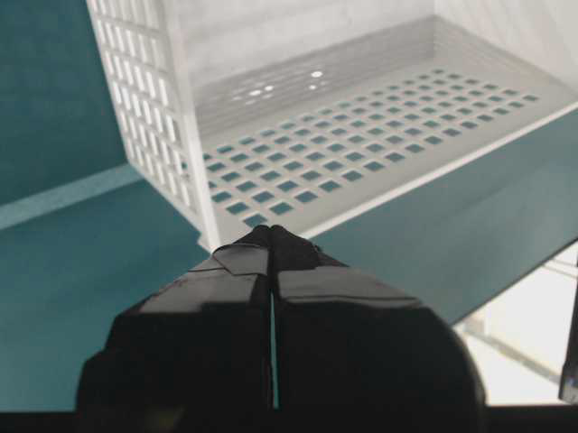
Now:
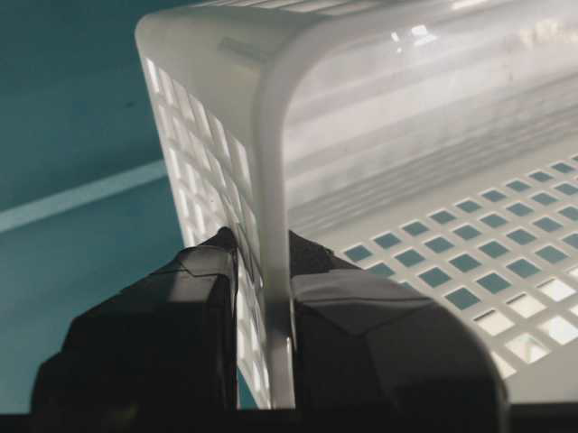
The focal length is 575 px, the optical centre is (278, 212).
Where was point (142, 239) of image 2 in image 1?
hidden
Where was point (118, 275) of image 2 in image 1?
[179, 259]
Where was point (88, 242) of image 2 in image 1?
[151, 220]
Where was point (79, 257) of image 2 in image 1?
[140, 238]
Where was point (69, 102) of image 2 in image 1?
hidden
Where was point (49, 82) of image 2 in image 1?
hidden
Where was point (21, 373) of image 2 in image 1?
[68, 370]
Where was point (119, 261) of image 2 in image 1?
[181, 243]
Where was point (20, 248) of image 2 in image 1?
[80, 226]
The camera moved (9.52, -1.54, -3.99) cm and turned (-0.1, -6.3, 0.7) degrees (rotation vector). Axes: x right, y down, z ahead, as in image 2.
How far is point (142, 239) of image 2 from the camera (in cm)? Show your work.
Match in image 1: hidden, so can't triangulate
Depth by eye ≈ 42.4 cm
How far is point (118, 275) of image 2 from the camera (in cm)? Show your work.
Match in image 1: (179, 259)
Lens distortion: small
With the camera's turn undone = (179, 259) rotated by (0.1, 6.3, -0.7) degrees = (244, 258)
Disparity in x = 244 - 118 = 126 px
Pixels from centre = 244 - 278 = -34 px
Depth = (focal length × move right - pixels from centre × move ahead) / disparity = (575 × 9.52 - (-34) × (-3.99)) / 126 = (5474 - 135.66) / 126 = 5338.34 / 126 = 42.4 cm
